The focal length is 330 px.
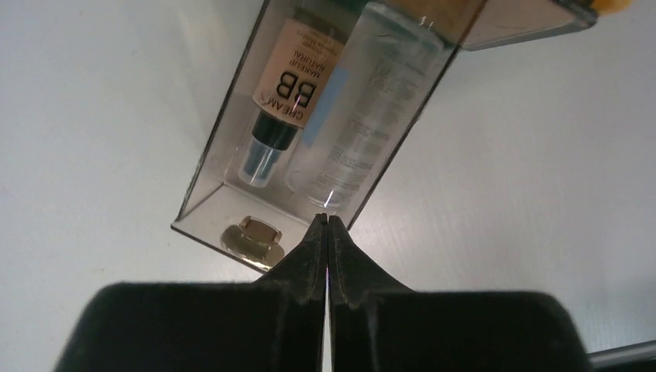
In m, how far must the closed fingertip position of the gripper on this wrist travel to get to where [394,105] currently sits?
0.073

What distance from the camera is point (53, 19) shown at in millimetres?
200

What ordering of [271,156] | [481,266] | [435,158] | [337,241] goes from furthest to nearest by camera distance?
[481,266], [435,158], [271,156], [337,241]

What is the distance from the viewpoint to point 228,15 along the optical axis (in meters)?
0.194

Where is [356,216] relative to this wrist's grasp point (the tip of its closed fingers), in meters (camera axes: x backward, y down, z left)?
(-0.076, 0.004, -0.019)

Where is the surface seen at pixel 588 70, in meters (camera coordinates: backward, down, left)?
(-0.192, -0.067, -0.150)

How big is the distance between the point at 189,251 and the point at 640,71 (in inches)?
12.16

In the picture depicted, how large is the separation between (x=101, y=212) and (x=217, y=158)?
9.9 centimetres

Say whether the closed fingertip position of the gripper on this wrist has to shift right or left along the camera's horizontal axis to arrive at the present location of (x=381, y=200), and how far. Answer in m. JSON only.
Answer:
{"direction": "right", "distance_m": 0.035}

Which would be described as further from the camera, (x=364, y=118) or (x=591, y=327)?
(x=591, y=327)

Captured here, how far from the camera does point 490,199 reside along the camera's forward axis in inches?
8.61

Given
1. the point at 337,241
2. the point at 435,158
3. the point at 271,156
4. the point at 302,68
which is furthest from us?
the point at 435,158

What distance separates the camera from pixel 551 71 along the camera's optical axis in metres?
0.193

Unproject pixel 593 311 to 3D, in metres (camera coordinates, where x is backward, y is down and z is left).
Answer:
(-0.239, 0.090, -0.190)

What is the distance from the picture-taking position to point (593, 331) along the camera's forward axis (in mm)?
243

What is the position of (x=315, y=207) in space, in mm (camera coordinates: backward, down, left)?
(-222, 14, 10)

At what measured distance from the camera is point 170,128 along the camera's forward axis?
0.710ft

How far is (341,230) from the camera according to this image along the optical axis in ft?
0.412

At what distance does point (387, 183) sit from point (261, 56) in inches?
4.38

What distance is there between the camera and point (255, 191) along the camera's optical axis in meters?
0.224

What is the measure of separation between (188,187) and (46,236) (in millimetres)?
122

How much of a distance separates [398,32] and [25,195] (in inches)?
10.84

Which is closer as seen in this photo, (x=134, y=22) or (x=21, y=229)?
(x=134, y=22)

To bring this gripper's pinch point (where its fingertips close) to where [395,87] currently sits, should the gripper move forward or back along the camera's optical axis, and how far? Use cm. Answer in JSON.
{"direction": "forward", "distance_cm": 1.9}

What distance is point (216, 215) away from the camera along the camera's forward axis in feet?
0.741

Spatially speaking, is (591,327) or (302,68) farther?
(591,327)

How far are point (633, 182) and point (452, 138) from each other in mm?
120
